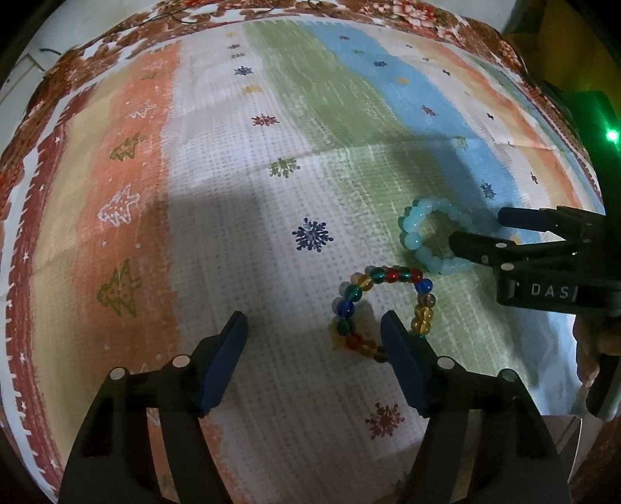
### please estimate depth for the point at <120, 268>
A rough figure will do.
The point at <120, 268> sits about 12 centimetres away.

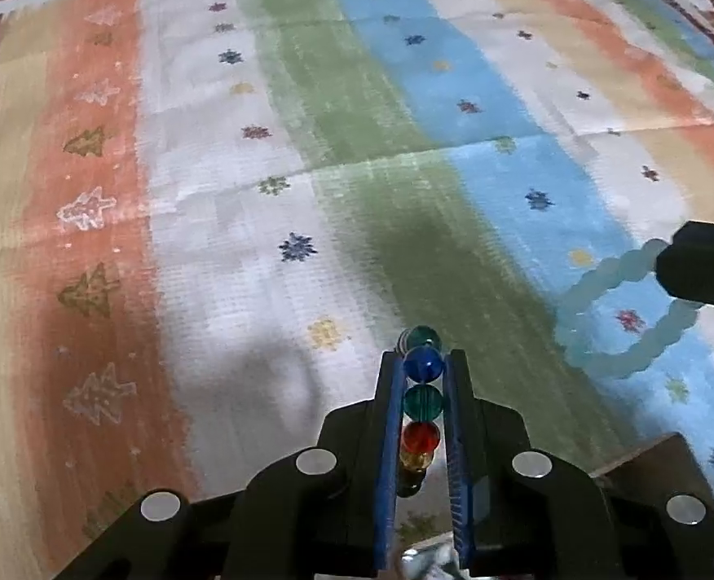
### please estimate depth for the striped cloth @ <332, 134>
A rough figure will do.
The striped cloth @ <332, 134> sits about 37 centimetres away.

